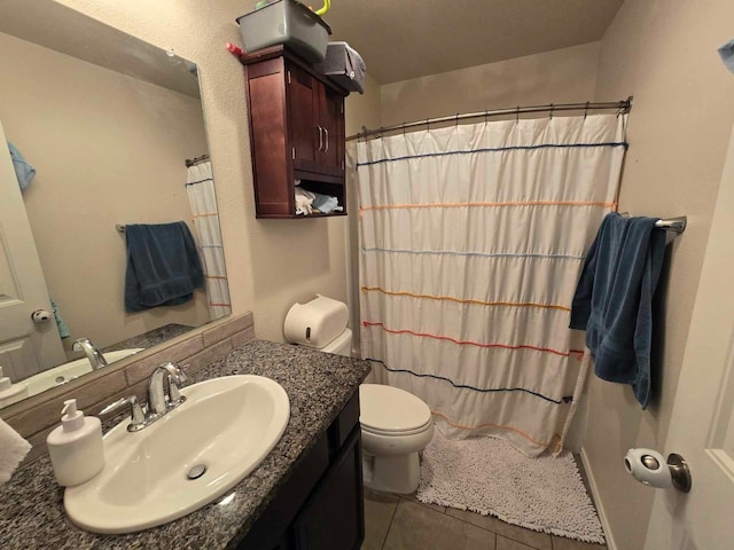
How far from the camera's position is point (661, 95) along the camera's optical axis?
105 centimetres

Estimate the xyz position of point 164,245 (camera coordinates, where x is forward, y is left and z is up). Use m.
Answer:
(0.98, 0.67, 0.10)

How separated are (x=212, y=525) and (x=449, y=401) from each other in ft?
5.41

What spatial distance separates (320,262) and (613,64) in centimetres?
191

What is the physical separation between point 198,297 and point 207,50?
0.88 meters

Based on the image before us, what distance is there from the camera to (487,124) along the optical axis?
1.50 metres

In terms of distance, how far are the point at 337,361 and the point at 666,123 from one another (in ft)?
4.58

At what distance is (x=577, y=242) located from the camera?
1.45 meters

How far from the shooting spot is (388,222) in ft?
6.07

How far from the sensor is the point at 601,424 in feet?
4.74

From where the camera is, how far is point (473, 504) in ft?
4.79

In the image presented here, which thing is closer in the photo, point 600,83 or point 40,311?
point 40,311

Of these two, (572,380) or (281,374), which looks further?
(572,380)

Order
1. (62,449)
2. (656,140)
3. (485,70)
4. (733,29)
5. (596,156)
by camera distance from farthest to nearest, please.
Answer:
(485,70) > (596,156) > (656,140) > (733,29) > (62,449)

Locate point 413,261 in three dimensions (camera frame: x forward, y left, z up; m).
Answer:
(1.82, -0.29, 0.08)

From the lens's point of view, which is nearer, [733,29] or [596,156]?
[733,29]

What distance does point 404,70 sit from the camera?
2086 millimetres

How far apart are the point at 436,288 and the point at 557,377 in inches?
31.9

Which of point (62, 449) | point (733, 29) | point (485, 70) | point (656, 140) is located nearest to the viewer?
point (62, 449)

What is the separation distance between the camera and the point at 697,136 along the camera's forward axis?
82 cm

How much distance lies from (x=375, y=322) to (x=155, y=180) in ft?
4.92

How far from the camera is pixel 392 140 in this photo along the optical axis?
68.7 inches

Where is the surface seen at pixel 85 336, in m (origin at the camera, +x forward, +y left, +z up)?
(0.80, 0.76, -0.17)
